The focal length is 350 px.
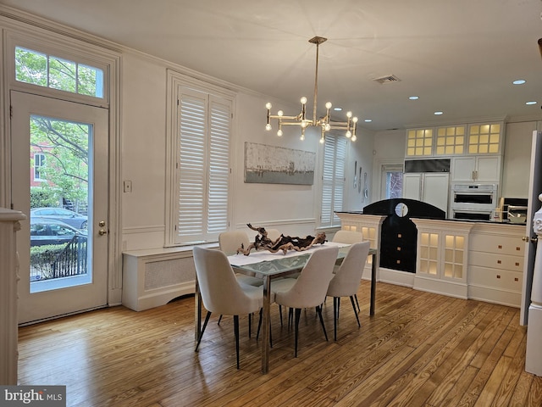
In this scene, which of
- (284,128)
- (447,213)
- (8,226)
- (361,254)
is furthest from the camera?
(447,213)

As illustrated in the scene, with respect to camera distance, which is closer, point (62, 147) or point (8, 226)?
point (8, 226)

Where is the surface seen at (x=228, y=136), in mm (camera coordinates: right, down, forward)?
(-615, -956, 5082)

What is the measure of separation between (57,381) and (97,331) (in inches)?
34.7

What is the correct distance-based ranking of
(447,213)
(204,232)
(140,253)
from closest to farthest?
1. (140,253)
2. (204,232)
3. (447,213)

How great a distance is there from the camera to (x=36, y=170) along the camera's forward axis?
3316mm

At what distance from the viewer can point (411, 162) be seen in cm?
754

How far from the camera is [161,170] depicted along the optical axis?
4.26m

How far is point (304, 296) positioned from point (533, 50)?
335cm

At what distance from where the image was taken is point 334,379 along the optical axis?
2.50m

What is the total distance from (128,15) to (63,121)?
4.03 ft

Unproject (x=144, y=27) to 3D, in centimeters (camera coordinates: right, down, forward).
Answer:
(-118, -164, 330)

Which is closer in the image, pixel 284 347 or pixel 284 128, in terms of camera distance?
pixel 284 347

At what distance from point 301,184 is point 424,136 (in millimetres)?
3065

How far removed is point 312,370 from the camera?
8.61 ft

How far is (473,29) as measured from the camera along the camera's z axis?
10.2 feet

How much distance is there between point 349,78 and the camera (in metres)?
4.61

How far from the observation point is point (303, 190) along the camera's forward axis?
6.42m

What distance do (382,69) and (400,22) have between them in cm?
123

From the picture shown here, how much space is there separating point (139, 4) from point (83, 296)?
2842 millimetres

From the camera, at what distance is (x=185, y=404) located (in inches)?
84.7

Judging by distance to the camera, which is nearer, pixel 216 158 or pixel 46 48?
pixel 46 48

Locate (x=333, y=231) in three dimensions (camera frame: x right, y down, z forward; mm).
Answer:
(1263, 558, 7168)
